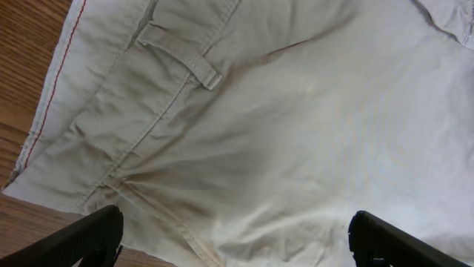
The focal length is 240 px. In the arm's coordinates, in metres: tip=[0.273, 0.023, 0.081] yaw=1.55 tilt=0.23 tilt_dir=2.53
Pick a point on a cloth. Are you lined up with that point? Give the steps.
Cloth: at (246, 118)
Where the gripper would land: (221, 146)
Offset right in the image ≈ 0.019 m
Offset up in the image ≈ 0.022 m
Image right, in the arm's axes = (cos(yaw), sin(yaw)) = (cos(1.55), sin(1.55)) = (0.021, 1.000)
Image up, in the arm's axes = (-sin(yaw), cos(yaw)) = (-1.000, 0.021)
Move = offset right × image right + offset up × image up = 0.019 × (0.021, 1.000) + 0.022 × (-1.000, 0.021) = (-0.022, 0.019) m
Target = tip + move = (0.273, 0.023) + (-0.022, 0.019) = (0.251, 0.042) m
Distance to move = √((-0.022)² + 0.019²) = 0.029 m
Lined up (within 0.02 m)? 0.029 ≥ 0.02, so no
